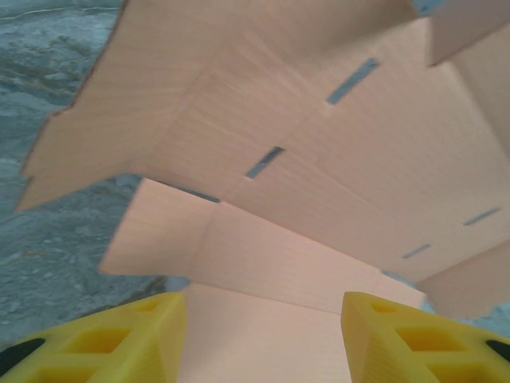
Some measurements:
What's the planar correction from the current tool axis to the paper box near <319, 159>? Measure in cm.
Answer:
Move 2.4cm right and 2.7cm up.
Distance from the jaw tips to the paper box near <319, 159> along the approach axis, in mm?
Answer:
The paper box near <319, 159> is 57mm ahead.
